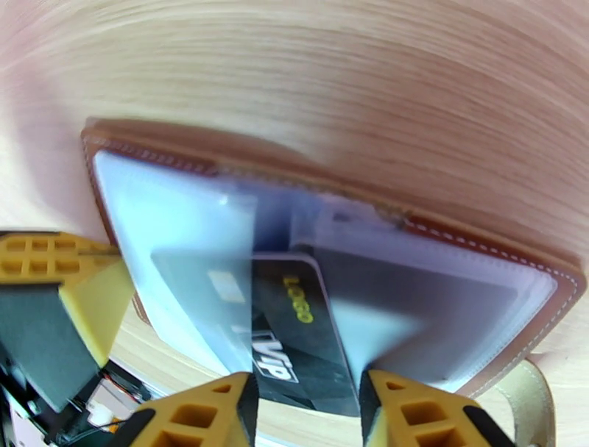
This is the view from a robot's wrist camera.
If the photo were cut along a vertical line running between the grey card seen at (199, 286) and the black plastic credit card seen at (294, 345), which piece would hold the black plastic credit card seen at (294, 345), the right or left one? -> right
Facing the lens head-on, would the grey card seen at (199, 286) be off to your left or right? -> right
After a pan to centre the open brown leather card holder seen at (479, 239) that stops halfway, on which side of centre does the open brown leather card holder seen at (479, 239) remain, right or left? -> right
